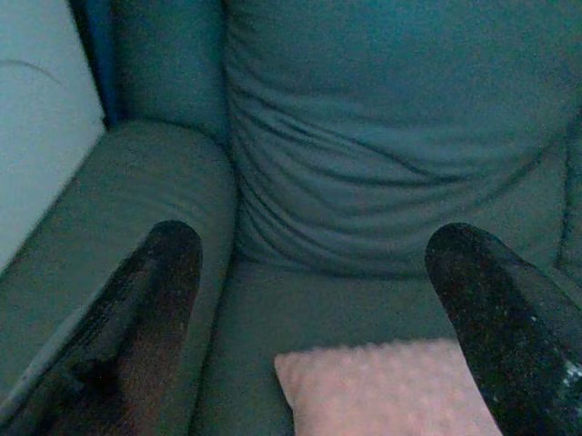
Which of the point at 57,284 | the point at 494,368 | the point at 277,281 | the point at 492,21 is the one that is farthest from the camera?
the point at 277,281

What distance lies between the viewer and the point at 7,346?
0.248m

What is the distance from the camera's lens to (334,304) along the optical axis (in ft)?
1.529

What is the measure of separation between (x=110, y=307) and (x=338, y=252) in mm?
431

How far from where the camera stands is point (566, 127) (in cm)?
48.9

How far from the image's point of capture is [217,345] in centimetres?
41.0

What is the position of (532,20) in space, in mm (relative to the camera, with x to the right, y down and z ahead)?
(257, -214, 392)

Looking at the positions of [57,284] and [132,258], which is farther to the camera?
[57,284]

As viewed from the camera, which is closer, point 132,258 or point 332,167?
point 132,258

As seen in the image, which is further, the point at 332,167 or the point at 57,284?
the point at 332,167

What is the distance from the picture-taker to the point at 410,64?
40.7 cm

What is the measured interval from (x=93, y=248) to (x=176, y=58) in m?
0.280

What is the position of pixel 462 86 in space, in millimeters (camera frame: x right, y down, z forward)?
(195, -153, 423)

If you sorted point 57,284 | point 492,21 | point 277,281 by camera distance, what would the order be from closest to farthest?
point 57,284, point 492,21, point 277,281

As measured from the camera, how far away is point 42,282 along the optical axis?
0.286 metres

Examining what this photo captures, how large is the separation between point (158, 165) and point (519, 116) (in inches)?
17.46

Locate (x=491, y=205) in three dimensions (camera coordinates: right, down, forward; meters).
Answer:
(0.264, -0.017, 0.489)

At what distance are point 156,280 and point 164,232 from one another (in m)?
0.018

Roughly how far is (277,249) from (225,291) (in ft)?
0.291

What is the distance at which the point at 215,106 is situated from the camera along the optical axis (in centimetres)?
49.5

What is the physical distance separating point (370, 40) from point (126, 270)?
40.2 cm

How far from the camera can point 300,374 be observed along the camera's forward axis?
0.328m

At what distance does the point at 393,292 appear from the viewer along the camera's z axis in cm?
49.5
